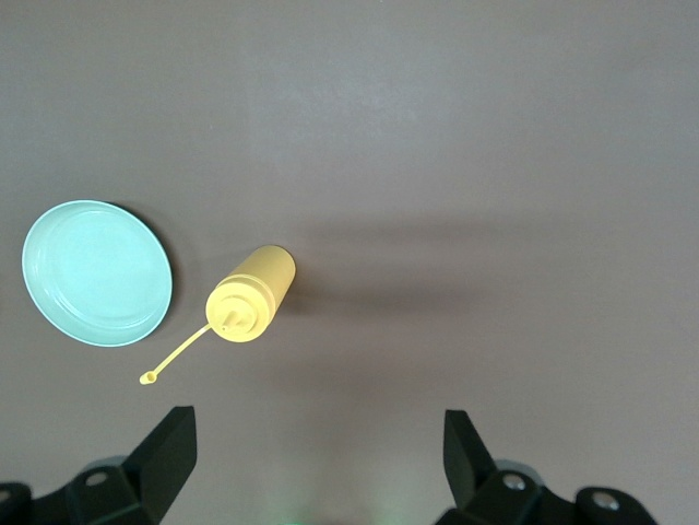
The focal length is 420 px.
(1) How far from the mint-green plate located at [95, 267] is the yellow squeeze bottle located at [244, 303]? No need to be exact. Tell me briefly.
Solution: It's about 303 millimetres.
(2) how wide would u say the mint-green plate is
No need to be exact. Tell me briefly.
Solution: Around 198 millimetres, I'd say.
(3) I'd like to know which is nearer the camera: the yellow squeeze bottle or the mint-green plate. Tell me briefly.
Solution: The closer one is the yellow squeeze bottle.
